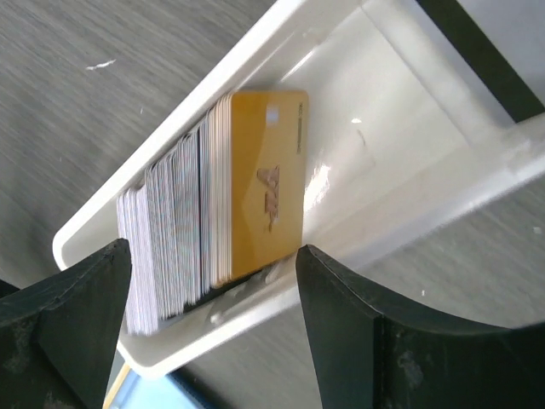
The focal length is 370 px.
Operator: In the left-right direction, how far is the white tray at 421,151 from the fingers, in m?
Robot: right by 0.10 m
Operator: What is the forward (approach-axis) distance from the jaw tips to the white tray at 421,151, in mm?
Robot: 49 mm
